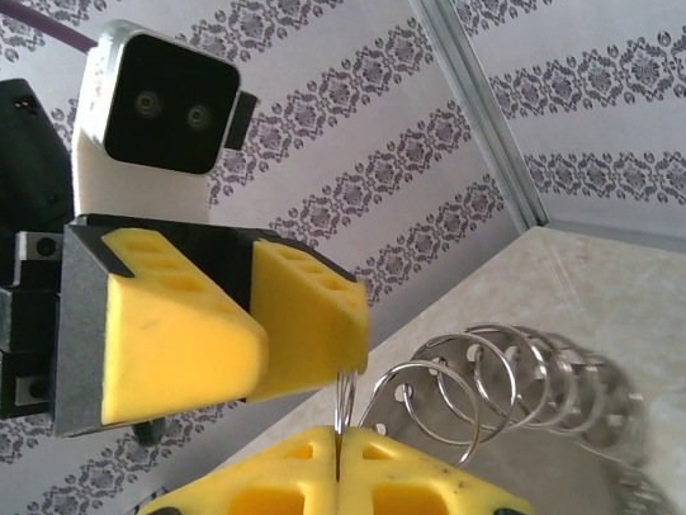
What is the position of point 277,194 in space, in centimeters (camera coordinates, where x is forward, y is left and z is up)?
(72.0, 9.5, 9.0)

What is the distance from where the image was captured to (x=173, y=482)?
741mm

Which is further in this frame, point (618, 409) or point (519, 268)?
point (519, 268)

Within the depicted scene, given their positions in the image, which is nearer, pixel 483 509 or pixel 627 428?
pixel 483 509

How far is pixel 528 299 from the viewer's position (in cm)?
65.3

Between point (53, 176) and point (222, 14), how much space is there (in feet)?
1.72

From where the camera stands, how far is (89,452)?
0.70 m

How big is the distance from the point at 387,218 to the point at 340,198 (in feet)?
0.28

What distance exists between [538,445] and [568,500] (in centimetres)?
6.3

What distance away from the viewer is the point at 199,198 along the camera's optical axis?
0.19 m

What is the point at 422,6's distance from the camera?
72.6 centimetres

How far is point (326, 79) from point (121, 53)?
1.953 feet

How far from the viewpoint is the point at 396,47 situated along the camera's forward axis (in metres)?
0.74

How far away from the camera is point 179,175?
18.1 centimetres

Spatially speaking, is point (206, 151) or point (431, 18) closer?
point (206, 151)

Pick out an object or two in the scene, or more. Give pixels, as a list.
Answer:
- wire (344, 400)

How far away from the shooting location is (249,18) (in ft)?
2.18

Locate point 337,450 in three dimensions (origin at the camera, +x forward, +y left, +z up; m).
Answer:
(0.079, 0.001, -0.031)
